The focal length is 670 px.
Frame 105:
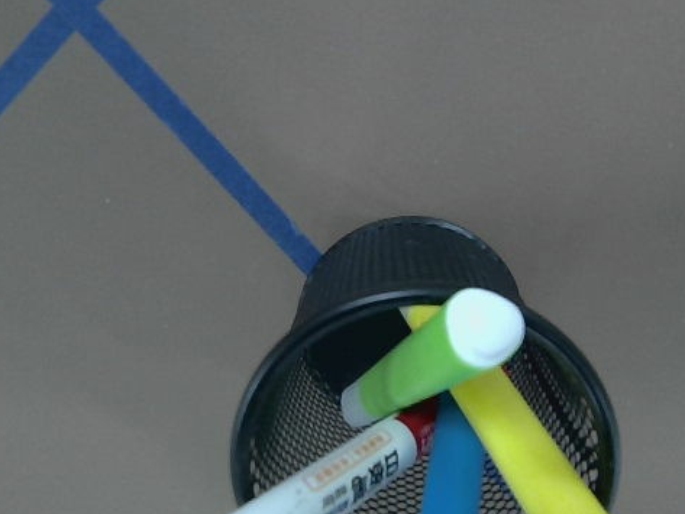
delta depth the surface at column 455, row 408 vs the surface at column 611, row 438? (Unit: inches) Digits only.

1.5

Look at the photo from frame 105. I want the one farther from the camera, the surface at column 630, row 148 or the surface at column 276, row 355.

surface at column 630, row 148

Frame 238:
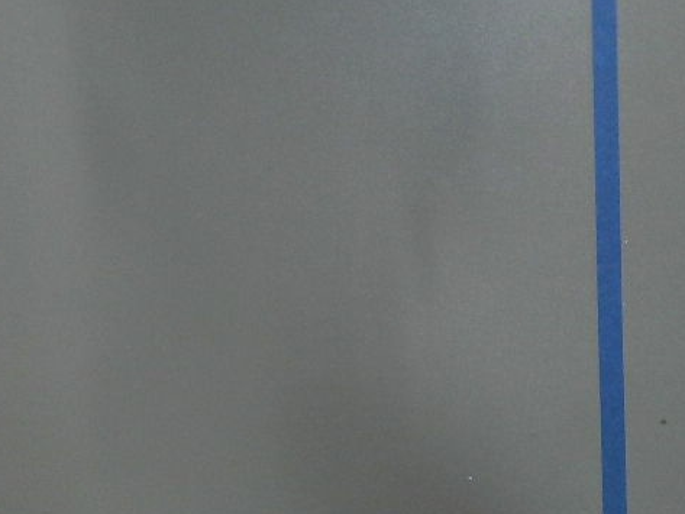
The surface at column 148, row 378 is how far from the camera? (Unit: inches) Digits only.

12.0

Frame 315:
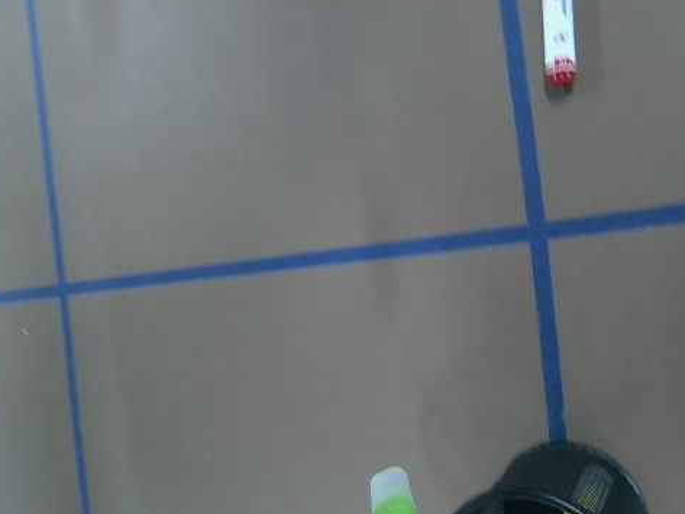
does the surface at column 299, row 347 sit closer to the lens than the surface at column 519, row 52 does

no

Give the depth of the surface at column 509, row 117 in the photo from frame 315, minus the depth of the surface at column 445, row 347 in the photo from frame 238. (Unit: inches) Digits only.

3.8

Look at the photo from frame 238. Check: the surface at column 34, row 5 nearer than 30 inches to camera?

yes

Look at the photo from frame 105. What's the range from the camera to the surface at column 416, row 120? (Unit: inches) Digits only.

8.9

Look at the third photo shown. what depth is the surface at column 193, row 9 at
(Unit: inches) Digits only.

19.5

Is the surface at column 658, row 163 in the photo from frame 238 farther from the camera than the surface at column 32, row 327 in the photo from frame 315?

no

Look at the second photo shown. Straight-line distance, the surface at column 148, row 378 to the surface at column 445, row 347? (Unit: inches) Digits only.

5.3

